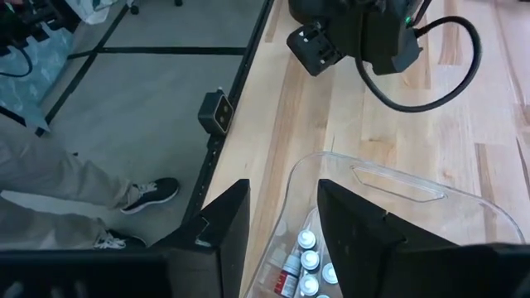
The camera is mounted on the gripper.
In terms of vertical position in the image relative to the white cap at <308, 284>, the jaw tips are further up.
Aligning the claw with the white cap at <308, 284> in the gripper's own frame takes 1.2 inches to the right and 6.0 inches down.
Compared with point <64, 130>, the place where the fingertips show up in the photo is lower.
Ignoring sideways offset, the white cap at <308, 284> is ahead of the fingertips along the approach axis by 3.7 inches.
